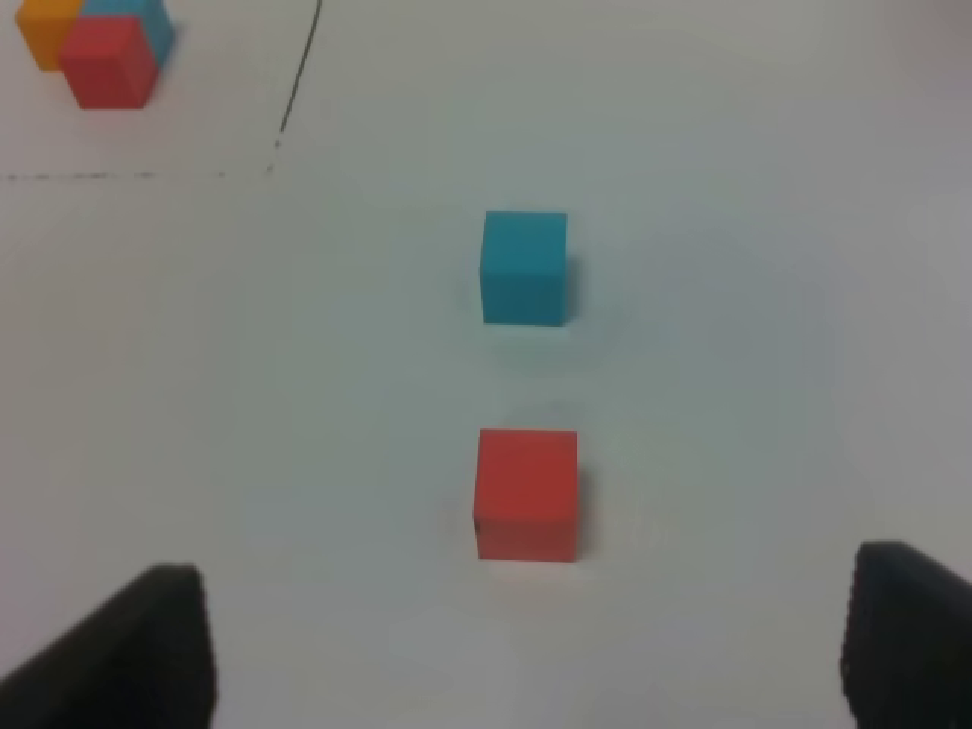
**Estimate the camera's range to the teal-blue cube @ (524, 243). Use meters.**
0.438 m.

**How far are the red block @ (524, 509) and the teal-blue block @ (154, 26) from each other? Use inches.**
16.5 in.

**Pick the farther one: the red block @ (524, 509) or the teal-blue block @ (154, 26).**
The teal-blue block.

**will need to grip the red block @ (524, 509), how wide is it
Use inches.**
1.6 in.

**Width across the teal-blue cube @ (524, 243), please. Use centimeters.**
4.1 cm.

